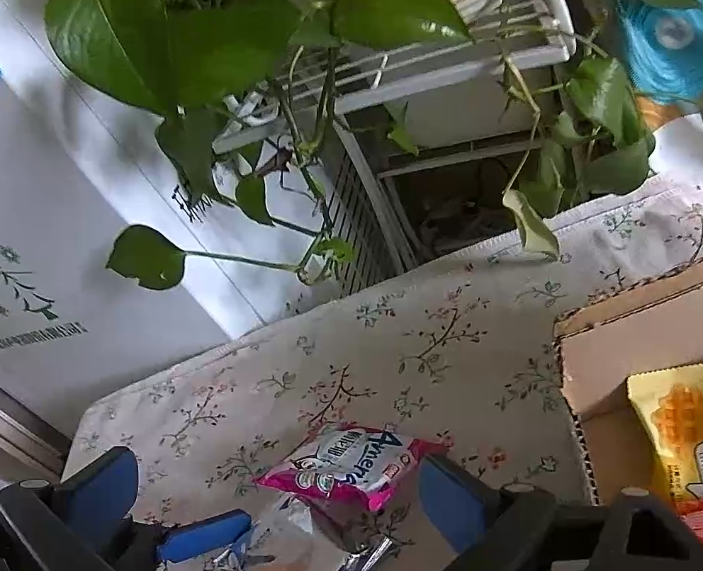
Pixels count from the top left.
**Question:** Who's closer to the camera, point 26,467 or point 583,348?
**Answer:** point 583,348

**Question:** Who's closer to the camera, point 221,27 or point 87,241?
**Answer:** point 221,27

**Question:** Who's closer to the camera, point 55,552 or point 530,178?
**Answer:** point 55,552

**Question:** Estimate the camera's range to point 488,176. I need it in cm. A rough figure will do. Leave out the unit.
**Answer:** 77

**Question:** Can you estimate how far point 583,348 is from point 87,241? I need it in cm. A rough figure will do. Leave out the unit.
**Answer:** 34

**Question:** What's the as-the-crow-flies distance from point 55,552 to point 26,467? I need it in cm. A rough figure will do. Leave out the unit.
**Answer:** 89

